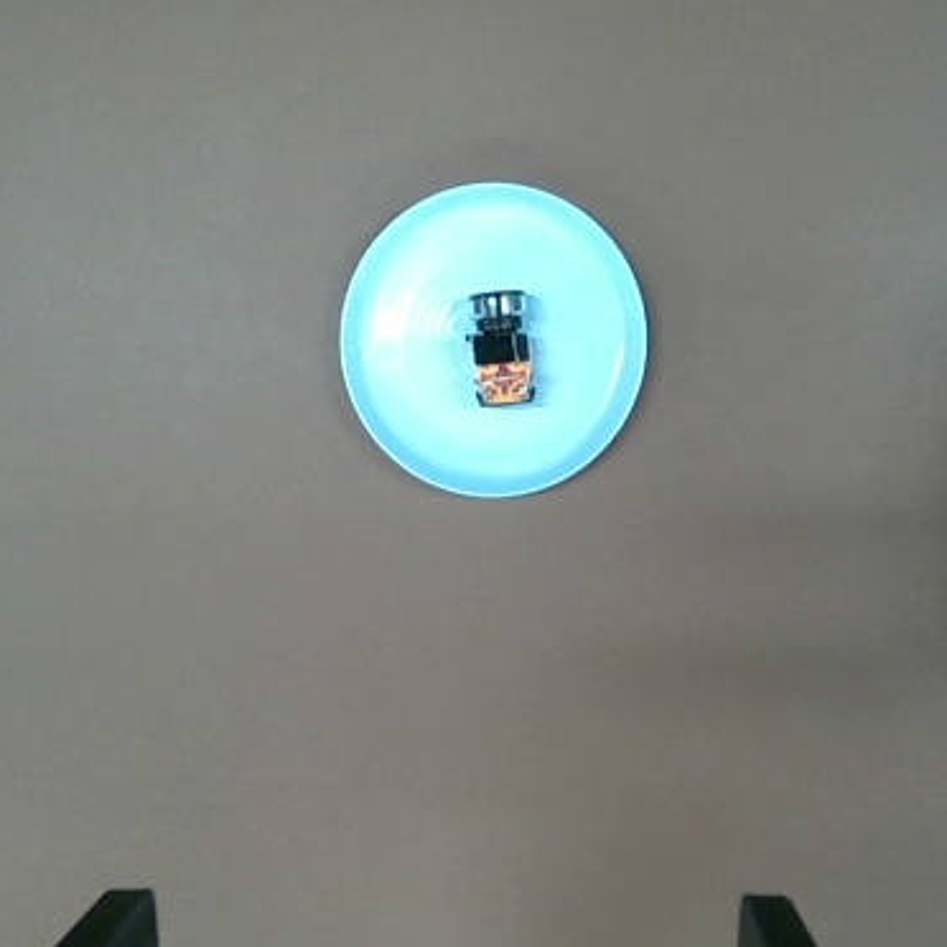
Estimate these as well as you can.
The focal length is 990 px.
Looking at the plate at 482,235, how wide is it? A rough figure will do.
That'd be about 0.18 m.
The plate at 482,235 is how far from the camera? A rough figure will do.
Somewhere near 0.59 m.
